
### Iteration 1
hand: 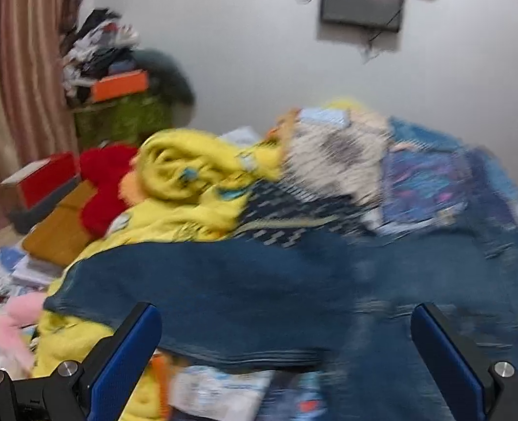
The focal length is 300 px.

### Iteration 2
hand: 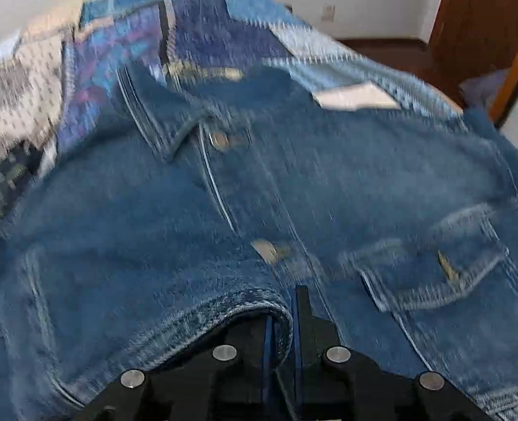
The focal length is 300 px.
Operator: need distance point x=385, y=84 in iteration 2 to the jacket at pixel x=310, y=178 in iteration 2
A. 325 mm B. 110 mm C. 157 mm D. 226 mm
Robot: D.
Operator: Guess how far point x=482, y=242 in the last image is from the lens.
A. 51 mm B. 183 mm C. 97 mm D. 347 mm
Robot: B.
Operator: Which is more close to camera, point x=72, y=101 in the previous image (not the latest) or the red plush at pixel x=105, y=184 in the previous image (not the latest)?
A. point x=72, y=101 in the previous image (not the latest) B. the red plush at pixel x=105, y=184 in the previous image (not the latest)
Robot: B.
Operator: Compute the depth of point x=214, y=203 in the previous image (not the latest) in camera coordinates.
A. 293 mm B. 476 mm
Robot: B.
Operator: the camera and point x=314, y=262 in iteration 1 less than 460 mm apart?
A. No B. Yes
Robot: B.
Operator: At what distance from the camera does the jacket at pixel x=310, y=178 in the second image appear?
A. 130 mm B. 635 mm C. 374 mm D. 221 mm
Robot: D.
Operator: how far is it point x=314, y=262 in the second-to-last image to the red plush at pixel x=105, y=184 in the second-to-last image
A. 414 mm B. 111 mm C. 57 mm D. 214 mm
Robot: A.
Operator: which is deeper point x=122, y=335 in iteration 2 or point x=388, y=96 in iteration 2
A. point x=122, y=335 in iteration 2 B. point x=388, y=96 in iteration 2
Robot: B.
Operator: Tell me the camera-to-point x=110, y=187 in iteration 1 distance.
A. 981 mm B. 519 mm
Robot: B.
